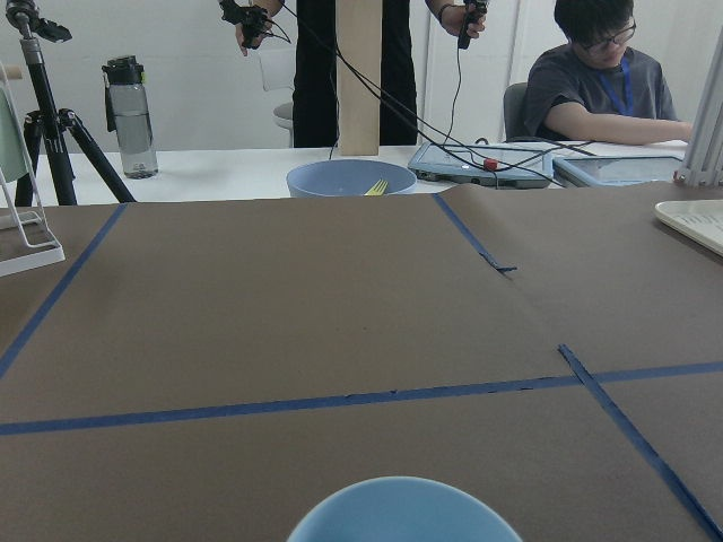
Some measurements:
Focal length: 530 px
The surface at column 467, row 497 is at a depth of 17.0 cm.
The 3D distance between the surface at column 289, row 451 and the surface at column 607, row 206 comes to 54.8 cm.
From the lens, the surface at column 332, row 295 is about 46.1 cm away.
